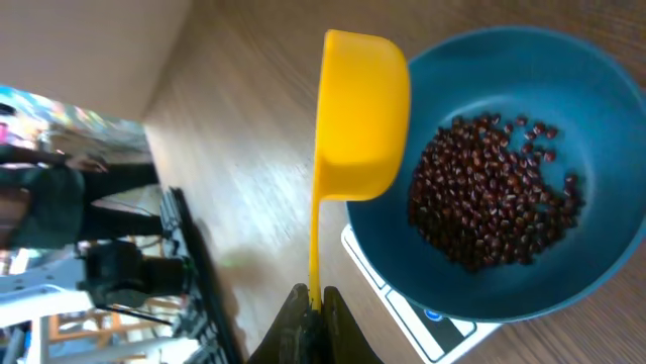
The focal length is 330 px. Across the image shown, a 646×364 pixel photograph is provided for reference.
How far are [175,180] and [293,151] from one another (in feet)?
1.256

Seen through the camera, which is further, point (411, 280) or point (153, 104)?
point (153, 104)

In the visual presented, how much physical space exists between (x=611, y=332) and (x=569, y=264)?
0.071 meters

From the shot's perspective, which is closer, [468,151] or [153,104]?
[468,151]

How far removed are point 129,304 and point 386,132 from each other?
51.5cm

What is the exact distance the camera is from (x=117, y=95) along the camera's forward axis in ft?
2.815

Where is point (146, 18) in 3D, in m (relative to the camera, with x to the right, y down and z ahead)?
(-0.408, -0.383, 0.765)

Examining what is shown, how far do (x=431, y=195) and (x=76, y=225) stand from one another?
165.7cm

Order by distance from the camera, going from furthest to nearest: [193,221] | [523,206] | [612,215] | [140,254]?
[193,221], [140,254], [523,206], [612,215]

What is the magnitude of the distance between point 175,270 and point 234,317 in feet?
0.422

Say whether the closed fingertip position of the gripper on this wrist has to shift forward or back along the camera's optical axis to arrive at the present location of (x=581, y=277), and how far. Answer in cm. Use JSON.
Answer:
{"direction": "forward", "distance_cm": 6.5}

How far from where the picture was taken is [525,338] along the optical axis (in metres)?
0.241

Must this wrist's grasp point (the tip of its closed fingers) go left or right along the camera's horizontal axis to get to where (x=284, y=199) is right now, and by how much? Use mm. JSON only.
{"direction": "left", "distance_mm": 49}

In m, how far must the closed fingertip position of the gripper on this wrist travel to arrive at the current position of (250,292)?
0.411

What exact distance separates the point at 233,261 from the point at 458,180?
1.245ft

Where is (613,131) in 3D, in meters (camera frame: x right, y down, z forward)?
(0.151, -0.025, 0.168)

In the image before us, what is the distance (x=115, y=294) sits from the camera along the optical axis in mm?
450

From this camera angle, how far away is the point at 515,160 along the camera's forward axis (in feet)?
0.743

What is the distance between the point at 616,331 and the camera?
0.209 m

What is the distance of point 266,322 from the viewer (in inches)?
17.29

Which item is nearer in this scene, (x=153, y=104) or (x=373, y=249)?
(x=373, y=249)

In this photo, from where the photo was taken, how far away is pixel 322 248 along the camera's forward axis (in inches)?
15.35

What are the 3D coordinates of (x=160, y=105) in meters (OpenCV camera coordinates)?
(-0.411, -0.195, 0.842)

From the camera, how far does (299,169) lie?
0.441 metres

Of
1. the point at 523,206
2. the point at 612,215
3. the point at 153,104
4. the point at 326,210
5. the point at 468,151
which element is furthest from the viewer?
the point at 153,104

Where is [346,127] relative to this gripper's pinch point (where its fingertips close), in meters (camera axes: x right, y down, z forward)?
(0.009, -0.052, 0.010)

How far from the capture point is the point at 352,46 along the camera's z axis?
0.354 ft
